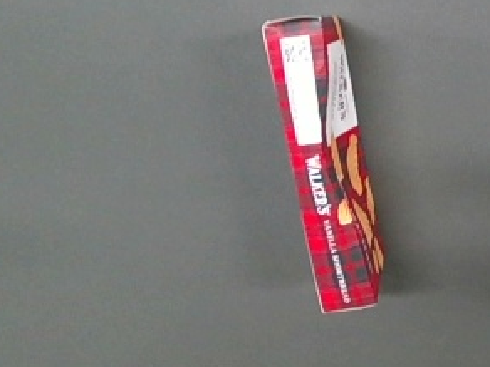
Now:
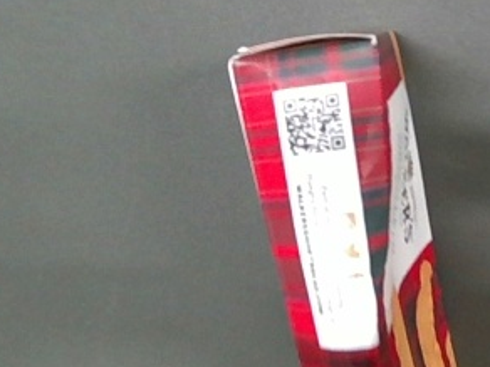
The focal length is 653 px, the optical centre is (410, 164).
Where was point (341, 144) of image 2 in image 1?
[307, 60]
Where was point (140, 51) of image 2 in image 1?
[209, 24]
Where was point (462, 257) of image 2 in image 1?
[374, 135]
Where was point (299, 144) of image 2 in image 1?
[290, 60]
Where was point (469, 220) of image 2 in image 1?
[377, 116]
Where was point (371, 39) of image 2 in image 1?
[320, 18]
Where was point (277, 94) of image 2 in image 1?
[281, 40]
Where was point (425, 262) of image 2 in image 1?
[353, 135]
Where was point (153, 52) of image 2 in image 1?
[216, 25]
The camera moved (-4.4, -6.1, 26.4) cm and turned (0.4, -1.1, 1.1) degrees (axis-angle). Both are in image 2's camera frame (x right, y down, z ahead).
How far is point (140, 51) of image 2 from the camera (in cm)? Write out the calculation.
Same point in image 1: (209, 24)
Lens distortion: small
Corrected for the turn = (209, 24) rotated by (-0.4, 1.1, -1.1) degrees = (220, 33)
Parallax in x = 220 − 140 = 80 px
Pixels from centre = 220 − 410 = -190 px
Depth = (focal length × move right − pixels from centre × move ahead) / parallax = (653 × (-4.4) − (-190) × 26.4) / 80 = (-2873.2 − (-5016)) / 80 = 2142.8 / 80 = 26.8 cm
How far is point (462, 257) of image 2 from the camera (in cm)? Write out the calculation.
Same point in image 1: (374, 135)
Lens distortion: small
Corrected for the turn = (374, 135) rotated by (-0.4, 1.1, -1.1) degrees = (386, 140)
Parallax in y = 140 − 257 = -117 px
Pixels from centre = 140 − 164 = -24 px
Depth = (focal length × move down − pixels from centre × move ahead) / parallax = (653 × (-6.1) − (-24) × 26.4) / (-117) = (-3983.3 − (-633.6)) / (-117) = -3349.7 / (-117) = 28.6 cm
